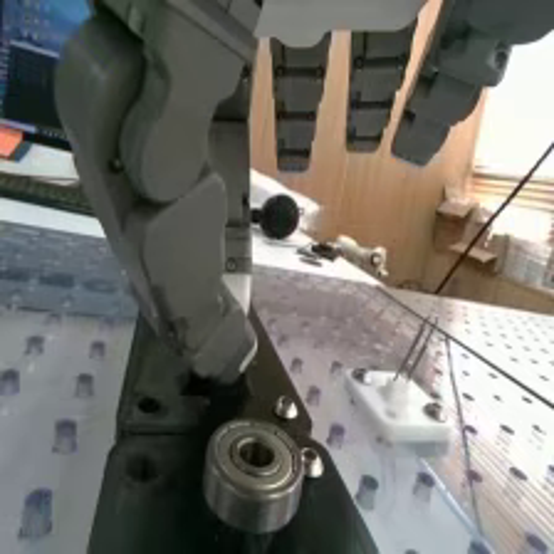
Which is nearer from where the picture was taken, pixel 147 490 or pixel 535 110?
pixel 147 490

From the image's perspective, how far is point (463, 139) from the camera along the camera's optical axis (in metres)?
3.155

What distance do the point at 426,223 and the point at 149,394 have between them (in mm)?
3419

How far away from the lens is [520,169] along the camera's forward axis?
9.336 ft

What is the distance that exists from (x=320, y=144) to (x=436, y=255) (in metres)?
1.434

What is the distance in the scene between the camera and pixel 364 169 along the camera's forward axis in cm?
288.1

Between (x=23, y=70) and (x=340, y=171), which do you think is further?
(x=340, y=171)

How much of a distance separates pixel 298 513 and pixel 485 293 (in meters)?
3.044

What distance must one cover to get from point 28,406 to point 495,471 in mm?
186

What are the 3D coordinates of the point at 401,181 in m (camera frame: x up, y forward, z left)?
(0.638, 3.029, -1.086)

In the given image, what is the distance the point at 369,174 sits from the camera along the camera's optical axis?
9.541 ft

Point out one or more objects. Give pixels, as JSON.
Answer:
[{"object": "metal ring", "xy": [253, 476]}]

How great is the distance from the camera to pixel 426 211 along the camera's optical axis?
317.2 centimetres

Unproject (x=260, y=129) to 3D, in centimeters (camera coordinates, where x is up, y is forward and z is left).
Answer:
(79.6, 244.5, 14.3)

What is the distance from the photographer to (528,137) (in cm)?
282.9

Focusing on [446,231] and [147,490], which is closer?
[147,490]

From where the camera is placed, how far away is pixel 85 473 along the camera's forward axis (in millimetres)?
103

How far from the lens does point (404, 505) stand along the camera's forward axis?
116 millimetres
